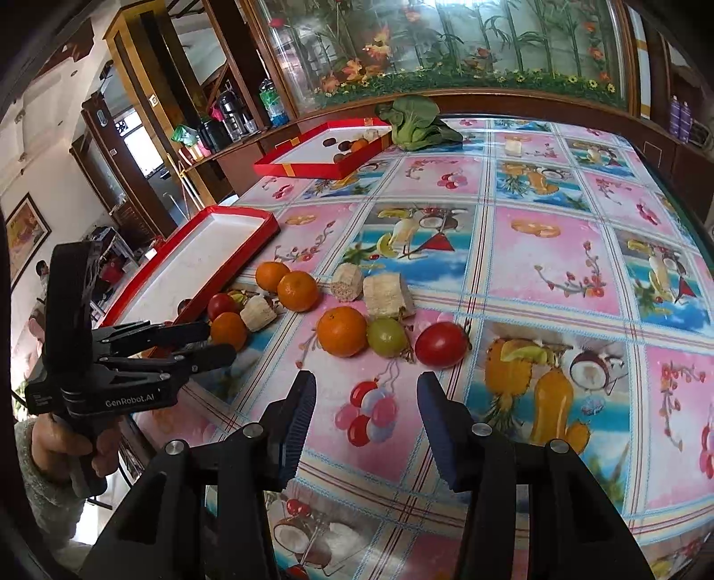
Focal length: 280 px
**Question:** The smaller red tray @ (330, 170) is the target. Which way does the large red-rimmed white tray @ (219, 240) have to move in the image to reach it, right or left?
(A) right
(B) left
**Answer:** A

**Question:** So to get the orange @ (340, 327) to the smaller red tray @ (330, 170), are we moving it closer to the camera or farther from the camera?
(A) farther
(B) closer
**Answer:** A

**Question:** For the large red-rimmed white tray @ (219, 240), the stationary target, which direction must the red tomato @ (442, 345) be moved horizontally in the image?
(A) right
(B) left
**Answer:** B

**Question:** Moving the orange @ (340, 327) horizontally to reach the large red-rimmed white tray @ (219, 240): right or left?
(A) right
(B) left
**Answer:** B

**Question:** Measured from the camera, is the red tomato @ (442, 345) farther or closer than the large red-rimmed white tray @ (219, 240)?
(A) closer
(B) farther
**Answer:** A

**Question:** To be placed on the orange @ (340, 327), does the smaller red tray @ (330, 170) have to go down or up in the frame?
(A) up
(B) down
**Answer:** B

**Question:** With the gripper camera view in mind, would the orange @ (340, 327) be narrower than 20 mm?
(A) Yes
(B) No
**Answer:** B

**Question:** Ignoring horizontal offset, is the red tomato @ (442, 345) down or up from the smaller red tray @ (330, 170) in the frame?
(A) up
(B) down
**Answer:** B

